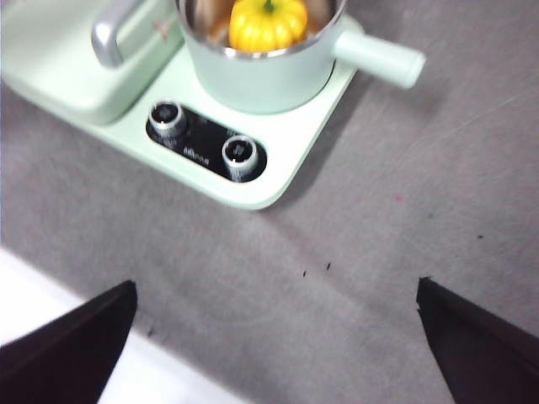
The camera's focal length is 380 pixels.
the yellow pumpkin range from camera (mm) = 368
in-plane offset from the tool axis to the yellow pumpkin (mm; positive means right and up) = -11, 97
